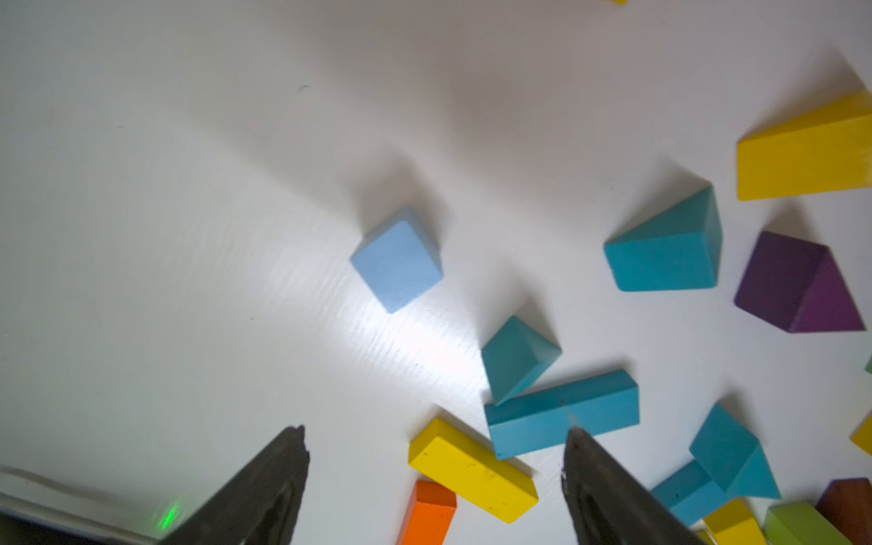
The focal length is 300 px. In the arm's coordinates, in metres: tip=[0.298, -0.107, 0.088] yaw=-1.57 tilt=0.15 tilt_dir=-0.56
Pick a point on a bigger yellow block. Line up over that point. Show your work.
Bigger yellow block: at (446, 455)
Where the gripper would land: (423, 318)
Error right in the picture ≈ 0.012 m
Error up in the picture ≈ -0.082 m
Picture right, in the arm's axes = (cos(yaw), sin(yaw)) = (cos(-1.57), sin(-1.57)) = (0.001, -1.000)
Picture up, in the arm's axes = (-sin(yaw), cos(yaw)) = (1.000, 0.001)
Move = error right × picture right + error up × picture up = 0.012 × (0.001, -1.000) + (-0.082) × (1.000, 0.001) = (-0.082, -0.012) m
Goal = tip + move = (0.298, -0.107) + (-0.082, -0.012) = (0.216, -0.119) m
Length of the move = √((-0.082)² + (-0.012)²) = 0.083 m
Lined up already (within 0.02 m)? 0.083 ≥ 0.02, so no
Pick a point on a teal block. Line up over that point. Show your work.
Teal block: at (664, 254)
Where the gripper would land: (423, 318)
Error right in the picture ≈ 0.112 m
Error up in the picture ≈ 0.039 m
Picture right, in the arm's axes = (cos(yaw), sin(yaw)) = (cos(-1.57), sin(-1.57)) = (0.001, -1.000)
Picture up, in the arm's axes = (-sin(yaw), cos(yaw)) = (1.000, 0.001)
Move = error right × picture right + error up × picture up = 0.112 × (0.001, -1.000) + 0.039 × (1.000, 0.001) = (0.039, -0.112) m
Goal = tip + move = (0.298, -0.107) + (0.039, -0.112) = (0.337, -0.219) m
Length of the move = √(0.039² + (-0.112)²) = 0.119 m
Lined up already (within 0.02 m)? 0.119 ≥ 0.02, so no
